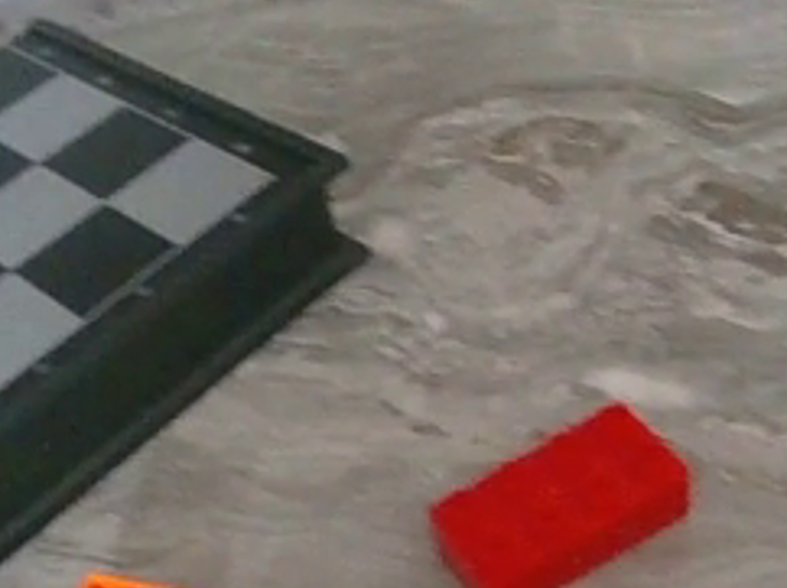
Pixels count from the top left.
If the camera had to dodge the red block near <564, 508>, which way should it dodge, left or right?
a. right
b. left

b

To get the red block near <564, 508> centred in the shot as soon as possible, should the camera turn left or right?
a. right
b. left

a

